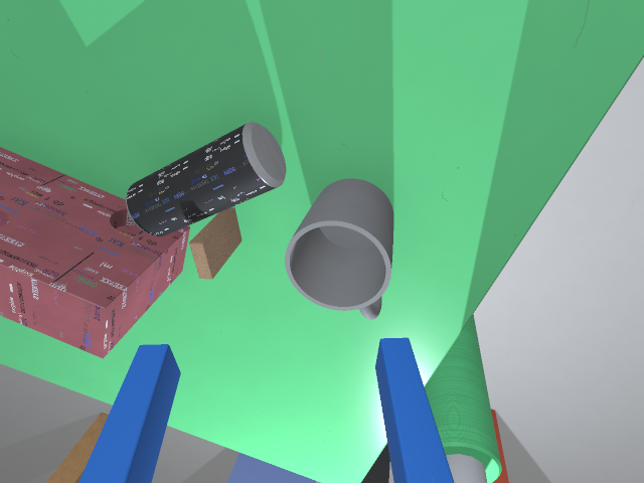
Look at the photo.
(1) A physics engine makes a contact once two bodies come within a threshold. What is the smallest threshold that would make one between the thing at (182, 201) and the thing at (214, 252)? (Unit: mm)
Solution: ~4 mm.
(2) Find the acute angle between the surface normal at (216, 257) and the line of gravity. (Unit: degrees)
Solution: ~90°.
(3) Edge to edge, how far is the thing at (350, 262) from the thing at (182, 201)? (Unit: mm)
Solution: ~29 mm.
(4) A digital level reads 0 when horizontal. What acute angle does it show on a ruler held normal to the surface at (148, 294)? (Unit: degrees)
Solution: ~0°.
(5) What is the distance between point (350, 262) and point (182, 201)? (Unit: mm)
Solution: ~147 mm.
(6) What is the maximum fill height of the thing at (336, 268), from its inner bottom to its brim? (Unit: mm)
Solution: ~78 mm.
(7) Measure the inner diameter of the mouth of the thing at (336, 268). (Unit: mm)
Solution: ~68 mm.
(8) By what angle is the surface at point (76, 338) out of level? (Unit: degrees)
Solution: ~0°.
